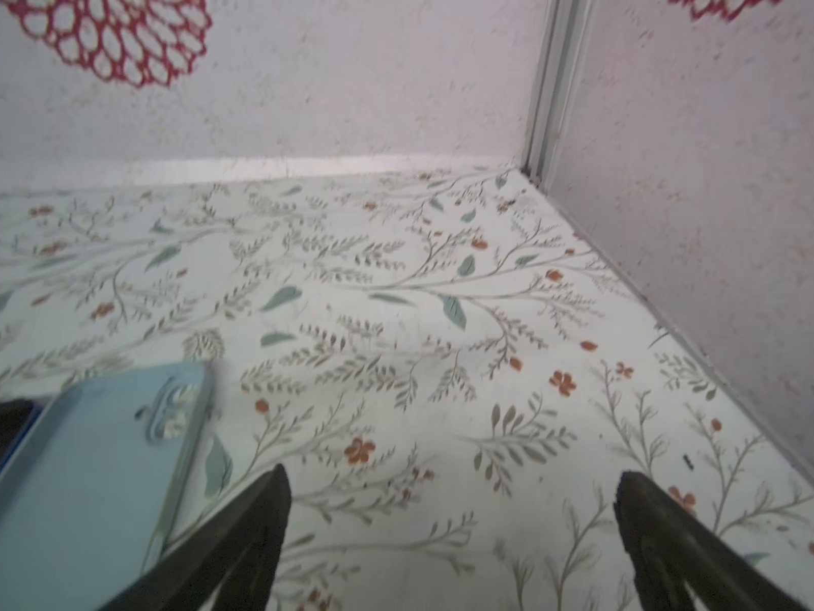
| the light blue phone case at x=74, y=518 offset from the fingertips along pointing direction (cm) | 3.4 |
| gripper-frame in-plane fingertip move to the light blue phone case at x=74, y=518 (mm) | 169 left; 63 down |
